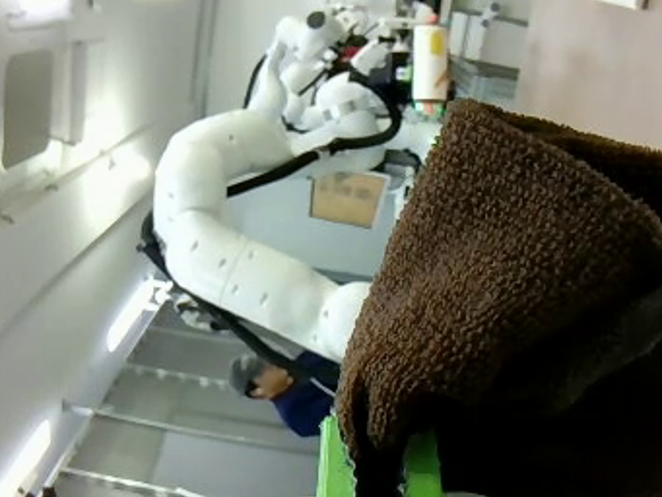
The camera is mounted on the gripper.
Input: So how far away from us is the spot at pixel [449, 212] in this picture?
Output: 11.8 cm.
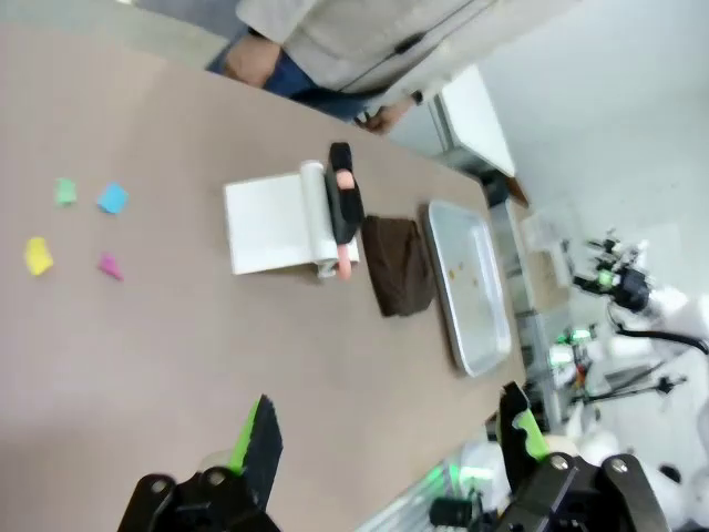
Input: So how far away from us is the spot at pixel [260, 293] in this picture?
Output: 43.8 cm.
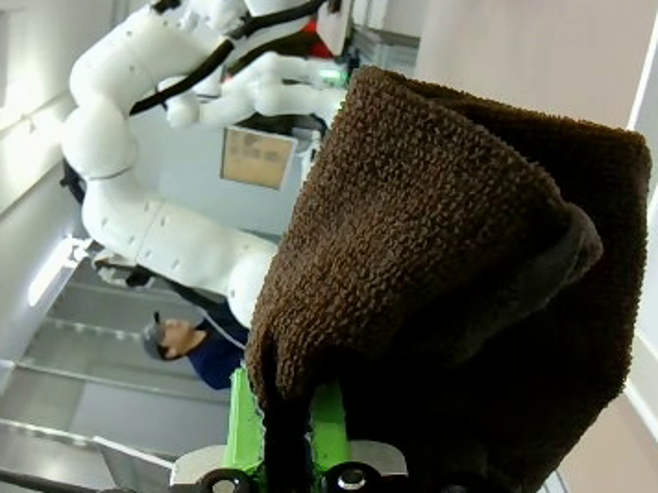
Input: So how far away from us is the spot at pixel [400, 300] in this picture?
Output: 11.0 cm.
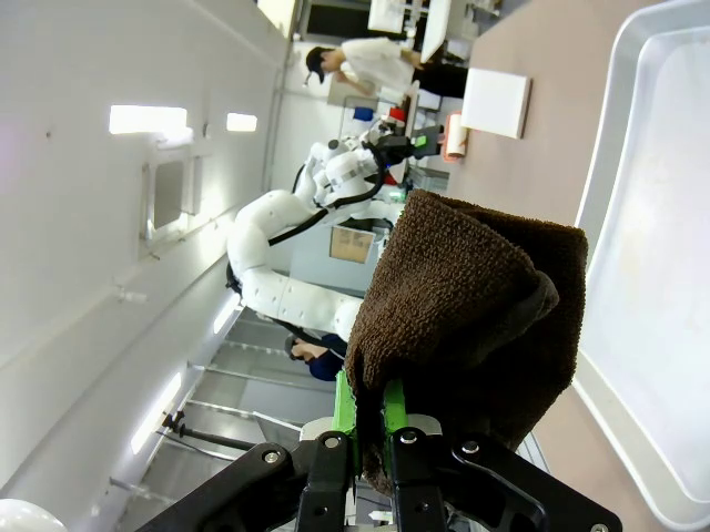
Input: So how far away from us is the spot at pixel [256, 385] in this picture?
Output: 411.6 cm.
